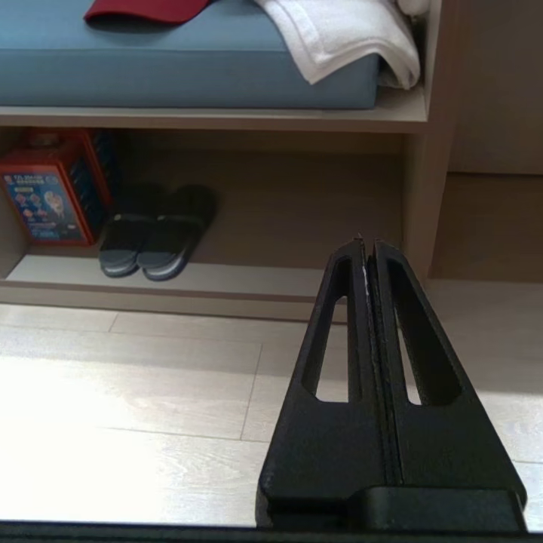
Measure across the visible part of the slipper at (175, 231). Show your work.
Real size ≈ 9.9 cm
Edge pixels: (156, 222), (197, 243)
Size in the image = √((197 - 156)² + (243 - 222)²) = 46 px
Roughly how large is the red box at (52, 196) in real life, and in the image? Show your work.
Real size ≈ 20.4 cm
Edge pixels: (34, 145), (70, 245)
Size in the image = √((70 - 34)² + (245 - 145)²) = 106 px
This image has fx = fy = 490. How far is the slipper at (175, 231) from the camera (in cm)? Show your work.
Distance from the camera = focal length · real size / size in the image = 490 · 9.9 / 46 = 105.5 cm
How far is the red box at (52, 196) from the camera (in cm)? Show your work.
Distance from the camera = focal length · real size / size in the image = 490 · 20.4 / 106 = 94.3 cm
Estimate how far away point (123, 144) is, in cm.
123.4
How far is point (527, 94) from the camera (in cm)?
113.3
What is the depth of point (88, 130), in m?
0.985
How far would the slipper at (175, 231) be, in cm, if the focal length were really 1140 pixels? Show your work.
Distance from the camera = focal length · real size / size in the image = 1140 · 9.9 / 46 = 245.3 cm
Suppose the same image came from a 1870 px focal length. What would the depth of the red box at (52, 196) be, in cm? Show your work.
Distance from the camera = focal length · real size / size in the image = 1870 · 20.4 / 106 = 359.9 cm
